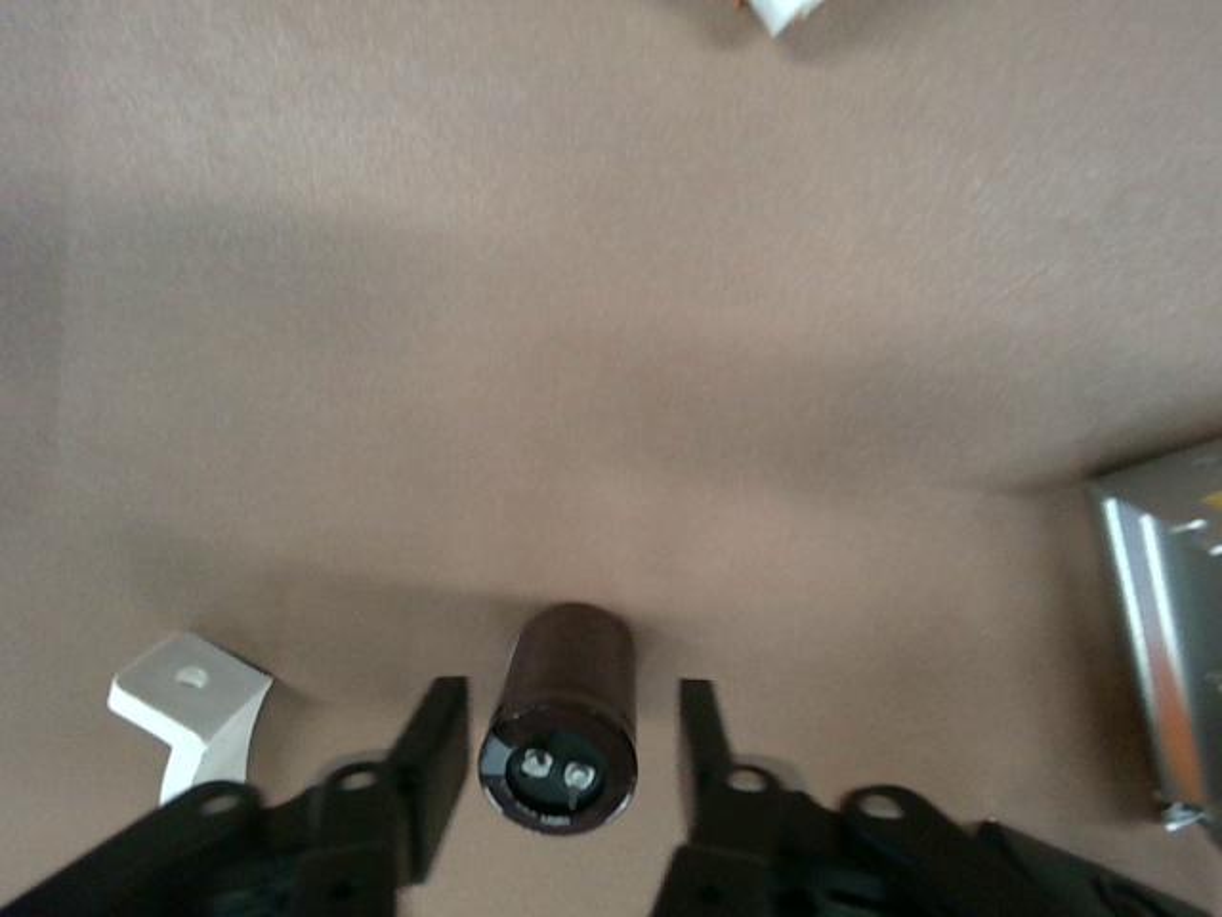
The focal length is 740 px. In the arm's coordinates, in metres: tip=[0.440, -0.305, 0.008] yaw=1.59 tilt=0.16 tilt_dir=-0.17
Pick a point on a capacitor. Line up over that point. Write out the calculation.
Capacitor: at (560, 719)
Spot straight below the gripper: (570, 746)
Error right in the image ≈ 0.001 m
Error up in the image ≈ 0.024 m
Image right, in the arm's axes = (cos(yaw), sin(yaw)) = (cos(1.59), sin(1.59)) = (-0.019, 1.000)
Image up, in the arm's axes = (-sin(yaw), cos(yaw)) = (-1.000, -0.019)
Move = error right × image right + error up × image up = 0.001 × (-0.019, 1.000) + 0.024 × (-1.000, -0.019) = (-0.024, 0.001) m
Target = tip + move = (0.440, -0.305) + (-0.024, 0.001) = (0.416, -0.304) m
Distance to move = √((-0.024)² + 0.001²) = 0.024 m
Lined up before the move (within 0.02 m)? 0.024 ≥ 0.02, so no
